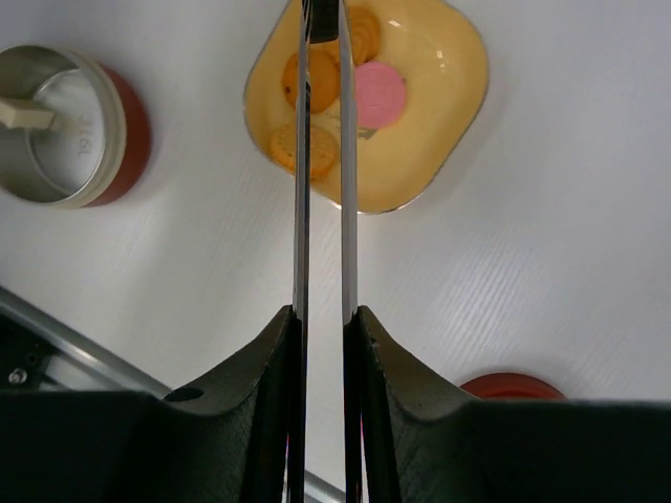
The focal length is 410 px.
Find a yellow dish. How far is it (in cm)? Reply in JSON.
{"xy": [432, 44], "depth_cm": 27.6}
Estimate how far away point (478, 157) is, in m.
0.29
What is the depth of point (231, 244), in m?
0.33
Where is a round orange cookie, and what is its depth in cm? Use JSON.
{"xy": [325, 73], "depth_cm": 28.9}
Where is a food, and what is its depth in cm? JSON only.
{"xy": [364, 25], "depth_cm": 28.1}
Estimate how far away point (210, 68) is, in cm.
31.2
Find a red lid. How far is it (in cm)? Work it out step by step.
Location: (506, 385)
Edges: (461, 386), (550, 386)
Span in the image = 550 - 461 = 89 px
Physical span ≈ 6.5 cm
Distance from the camera = focal length · physical span / span in the image = 410 · 6.5 / 89 = 29.9 cm
